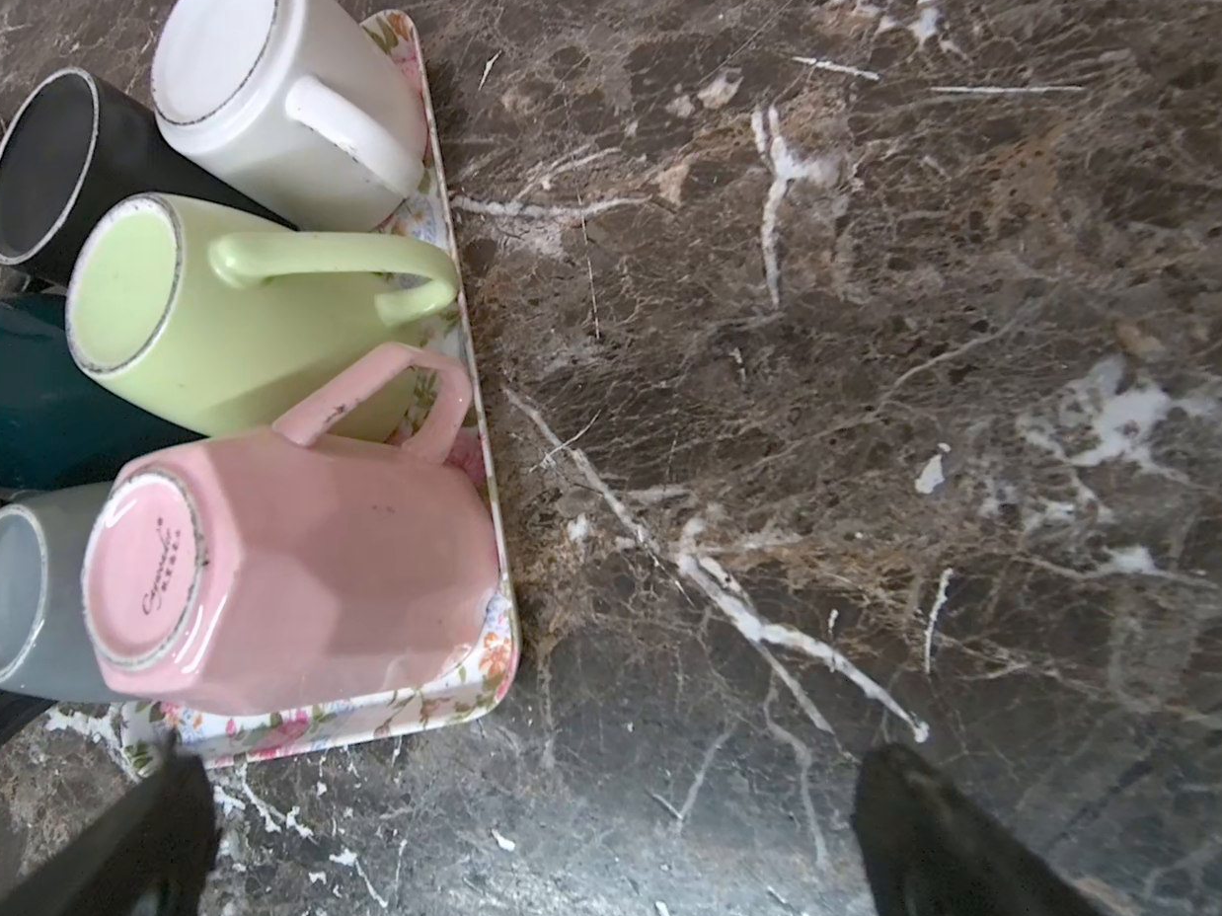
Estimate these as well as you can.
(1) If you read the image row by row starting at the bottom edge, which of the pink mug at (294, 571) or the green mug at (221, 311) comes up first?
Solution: the pink mug
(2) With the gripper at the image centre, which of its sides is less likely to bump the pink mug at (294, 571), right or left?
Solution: right
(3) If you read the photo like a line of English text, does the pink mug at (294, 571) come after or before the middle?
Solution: before
